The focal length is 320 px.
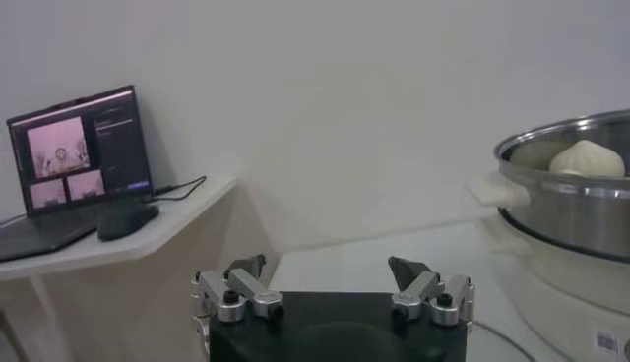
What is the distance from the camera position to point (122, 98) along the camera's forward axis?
0.719m

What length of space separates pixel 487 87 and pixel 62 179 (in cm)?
96.8

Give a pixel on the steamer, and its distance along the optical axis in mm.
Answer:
(580, 198), 283 mm

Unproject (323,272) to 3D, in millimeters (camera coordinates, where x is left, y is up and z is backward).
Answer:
(-14, -182, -652)

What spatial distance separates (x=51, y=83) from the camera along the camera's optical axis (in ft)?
2.532

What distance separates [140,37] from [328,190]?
0.538 metres

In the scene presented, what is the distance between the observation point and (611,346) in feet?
0.999

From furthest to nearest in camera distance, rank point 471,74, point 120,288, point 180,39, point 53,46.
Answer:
point 120,288 → point 53,46 → point 180,39 → point 471,74

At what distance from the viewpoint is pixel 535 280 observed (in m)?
0.361

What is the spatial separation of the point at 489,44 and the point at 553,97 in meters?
0.160

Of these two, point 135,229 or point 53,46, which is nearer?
point 135,229

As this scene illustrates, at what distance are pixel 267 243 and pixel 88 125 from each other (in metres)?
0.497

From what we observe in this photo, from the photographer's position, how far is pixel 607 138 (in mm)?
428

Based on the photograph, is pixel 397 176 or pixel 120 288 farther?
pixel 120 288

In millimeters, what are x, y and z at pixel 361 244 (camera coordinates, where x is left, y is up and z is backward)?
(-100, -138, -719)

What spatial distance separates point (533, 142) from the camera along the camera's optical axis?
0.444m

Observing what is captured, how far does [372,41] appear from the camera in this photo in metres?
0.641

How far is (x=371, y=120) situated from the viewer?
2.227ft
